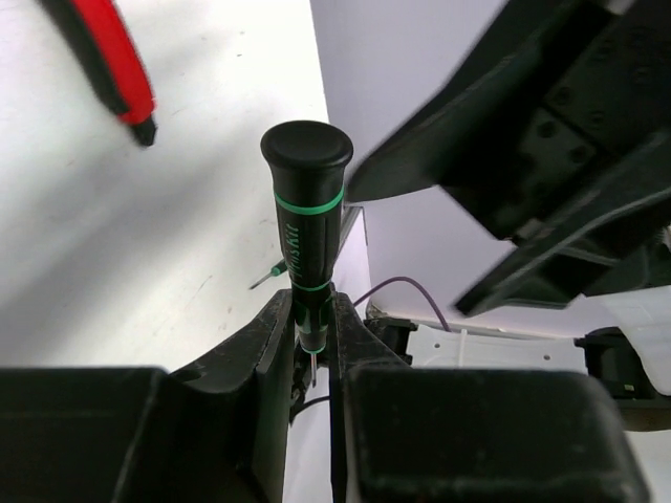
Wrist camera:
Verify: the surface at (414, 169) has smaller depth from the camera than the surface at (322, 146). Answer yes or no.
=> No.
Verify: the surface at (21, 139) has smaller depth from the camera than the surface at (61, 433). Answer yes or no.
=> No.
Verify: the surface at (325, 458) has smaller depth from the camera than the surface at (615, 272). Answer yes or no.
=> No.
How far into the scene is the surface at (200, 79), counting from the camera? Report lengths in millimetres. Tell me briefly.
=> I'd say 324 mm.
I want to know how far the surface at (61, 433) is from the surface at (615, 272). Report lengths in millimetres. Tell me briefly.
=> Straight line: 287 mm.
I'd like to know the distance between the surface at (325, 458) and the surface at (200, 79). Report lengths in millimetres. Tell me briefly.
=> roughly 650 mm
